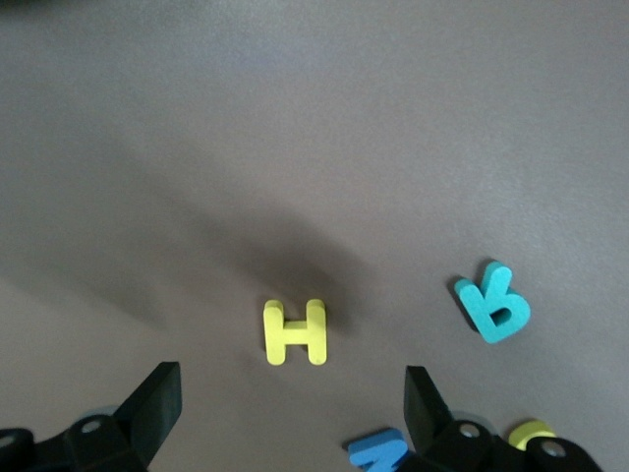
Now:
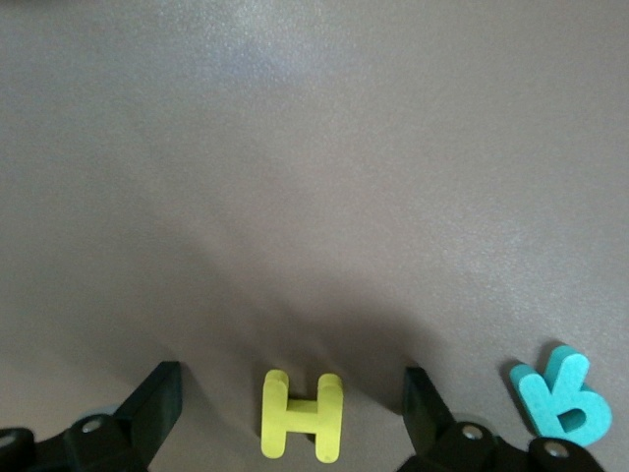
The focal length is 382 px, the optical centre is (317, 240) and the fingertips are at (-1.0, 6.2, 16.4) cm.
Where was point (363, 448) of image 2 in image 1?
[345, 352]
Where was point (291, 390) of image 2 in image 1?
[285, 313]
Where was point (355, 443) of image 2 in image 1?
[339, 349]
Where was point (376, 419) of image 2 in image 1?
[355, 329]
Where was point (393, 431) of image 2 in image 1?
[369, 338]
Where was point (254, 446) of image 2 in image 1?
[261, 357]
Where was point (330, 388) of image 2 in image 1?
[315, 310]
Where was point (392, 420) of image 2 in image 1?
[367, 329]
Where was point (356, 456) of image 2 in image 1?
[341, 358]
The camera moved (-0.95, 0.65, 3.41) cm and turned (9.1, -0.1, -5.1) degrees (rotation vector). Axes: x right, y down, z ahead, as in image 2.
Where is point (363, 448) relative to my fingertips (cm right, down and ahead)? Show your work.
Match in image 1: (345, 352)
Lens distortion: small
Without the rotation = (345, 352) rotated by (-9.1, 0.1, 5.1) degrees = (334, 424)
Disparity in x = 334 - 363 = -29 px
Pixels from centre = 334 - 317 = 17 px
Depth = (focal length · move right - pixels from centre · move ahead) / disparity = (382 · (-0.95) - 17 · 3.41) / (-29) = (-362.9 - 57.97) / (-29) = -420.87 / (-29) = 14.5 cm
Right of the camera = (x - centre x) · depth / focal length = (363 - 317) · 14.5 / 382 = 1.7 cm
Down from the camera = (y - centre y) · depth / focal length = (448 - 240) · 14.5 / 382 = 7.9 cm
From the fingertips = (right, down, depth) - fingertips = (1.7, 7.9, 14.5) - (-1.0, 6.2, 16.4) = (2.7, 1.7, -1.9) cm
Would closing now pinch that exact spot? maybe
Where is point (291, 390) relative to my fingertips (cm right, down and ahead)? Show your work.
Match in image 1: (285, 313)
Lens distortion: small
Without the rotation = (285, 313) rotated by (-9.1, 0.1, 5.1) degrees = (275, 375)
Disparity in x = 275 - 291 = -16 px
Pixels from centre = 275 - 317 = -42 px
Depth = (focal length · move right - pixels from centre · move ahead) / disparity = (382 · (-0.95) - (-42) · 3.41) / (-16) = (-362.9 - (-143.22)) / (-16) = -219.68 / (-16) = 13.7 cm
Right of the camera = (x - centre x) · depth / focal length = (291 - 317) · 13.7 / 382 = -0.9 cm
Down from the camera = (y - centre y) · depth / focal length = (390 - 240) · 13.7 / 382 = 5.4 cm
From the fingertips = (right, down, depth) - fingertips = (-0.9, 5.4, 13.7) - (-1.0, 6.2, 16.4) = (0.1, -0.8, -2.7) cm
Would closing now pinch that exact spot? maybe
